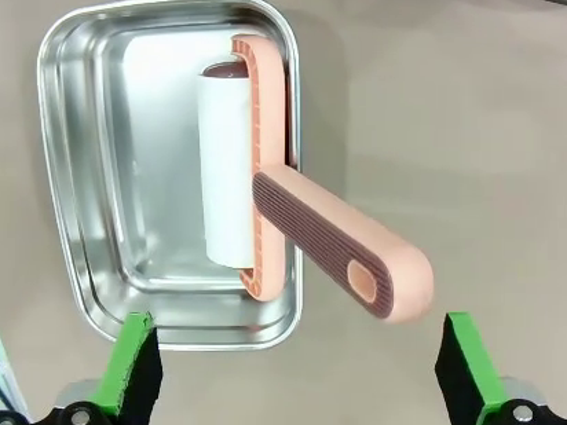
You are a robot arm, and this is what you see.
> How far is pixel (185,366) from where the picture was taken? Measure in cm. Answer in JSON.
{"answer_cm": 35}
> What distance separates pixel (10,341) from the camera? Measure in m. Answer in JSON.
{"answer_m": 0.35}
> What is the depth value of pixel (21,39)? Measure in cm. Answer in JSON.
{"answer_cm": 27}
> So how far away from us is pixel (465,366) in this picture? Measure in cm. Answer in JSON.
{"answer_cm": 11}
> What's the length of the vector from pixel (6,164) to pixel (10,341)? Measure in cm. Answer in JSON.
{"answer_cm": 15}
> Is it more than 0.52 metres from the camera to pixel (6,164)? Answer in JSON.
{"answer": false}
